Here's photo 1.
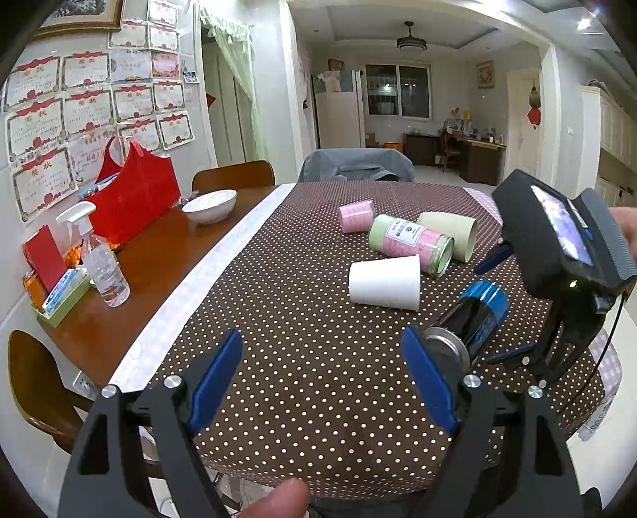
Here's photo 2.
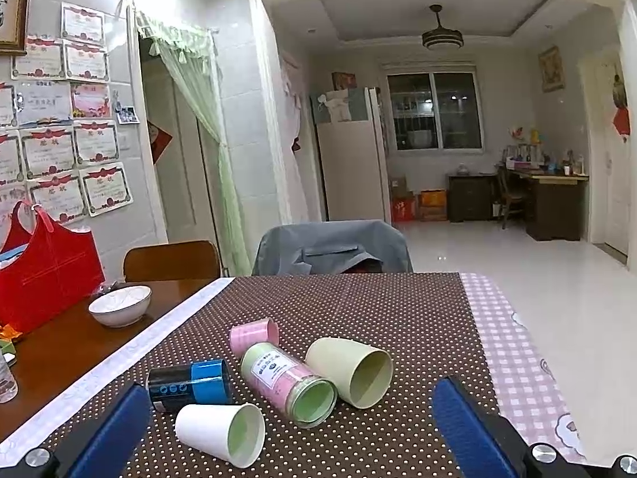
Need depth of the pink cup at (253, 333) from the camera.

The pink cup at (253, 333) sits about 555 mm away.

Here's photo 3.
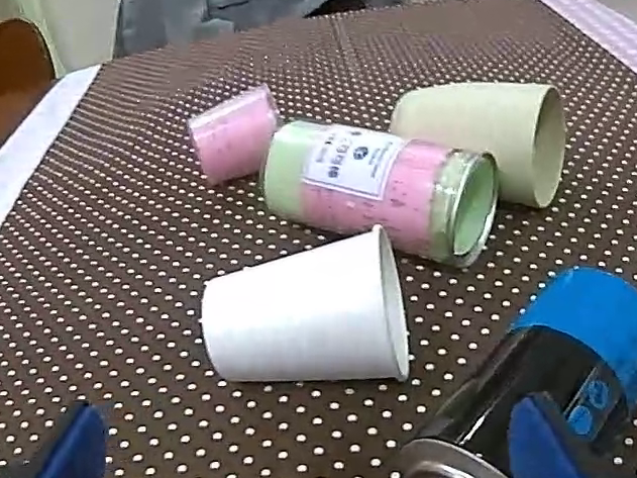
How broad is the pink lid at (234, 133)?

Maybe 62 mm.

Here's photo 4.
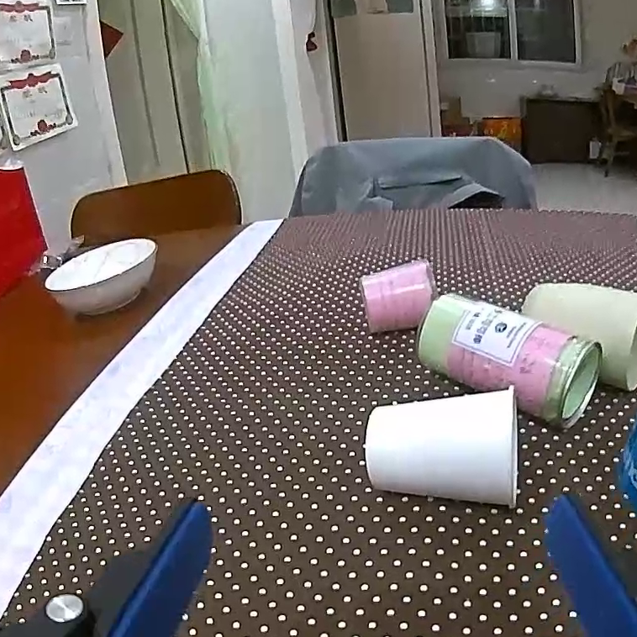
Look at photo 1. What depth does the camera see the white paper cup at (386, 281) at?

The white paper cup at (386, 281) sits about 278 mm away.

